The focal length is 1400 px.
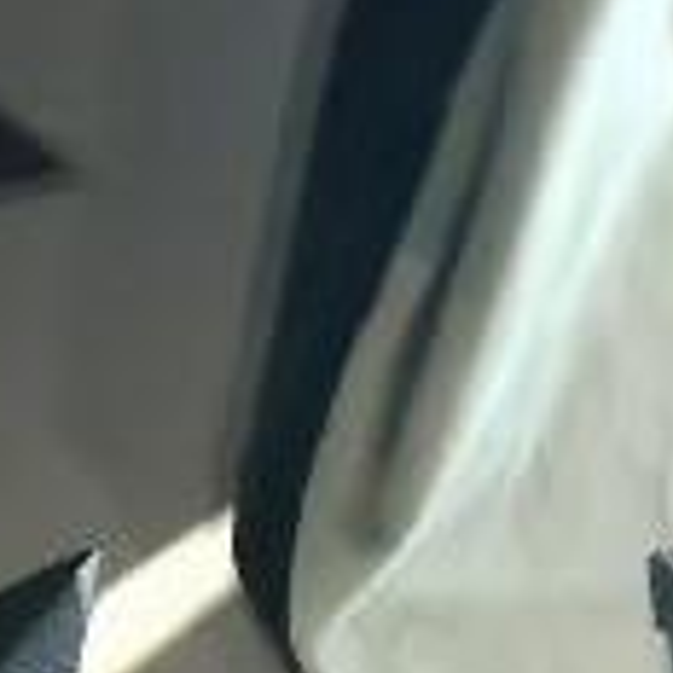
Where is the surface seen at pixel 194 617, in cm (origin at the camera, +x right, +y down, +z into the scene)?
(-2.4, 4.7, 23.1)

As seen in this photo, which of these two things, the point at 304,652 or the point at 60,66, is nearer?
the point at 60,66

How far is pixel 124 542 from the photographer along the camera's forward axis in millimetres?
215

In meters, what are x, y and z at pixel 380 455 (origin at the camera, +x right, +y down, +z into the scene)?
(0.008, 0.021, 0.240)

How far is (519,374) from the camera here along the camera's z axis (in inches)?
9.82

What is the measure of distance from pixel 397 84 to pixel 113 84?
0.049m

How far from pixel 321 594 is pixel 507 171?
80 millimetres

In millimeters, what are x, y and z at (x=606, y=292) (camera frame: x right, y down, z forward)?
(50, -8, 258)

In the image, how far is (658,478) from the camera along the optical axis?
0.975 ft

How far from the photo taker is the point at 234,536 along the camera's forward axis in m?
0.229

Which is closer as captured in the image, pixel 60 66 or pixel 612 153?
pixel 60 66

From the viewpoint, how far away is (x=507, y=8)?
0.722ft

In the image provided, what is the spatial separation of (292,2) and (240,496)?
0.260 ft

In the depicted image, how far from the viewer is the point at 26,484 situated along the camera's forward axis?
198 mm

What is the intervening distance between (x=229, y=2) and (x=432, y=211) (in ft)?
0.181

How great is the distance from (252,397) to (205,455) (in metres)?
0.012

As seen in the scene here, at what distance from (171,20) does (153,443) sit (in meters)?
0.064

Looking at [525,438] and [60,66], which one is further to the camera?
[525,438]

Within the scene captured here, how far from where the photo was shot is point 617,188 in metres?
0.248

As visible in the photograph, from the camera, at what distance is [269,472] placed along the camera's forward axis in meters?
0.229

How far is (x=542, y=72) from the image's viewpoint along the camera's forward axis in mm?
226
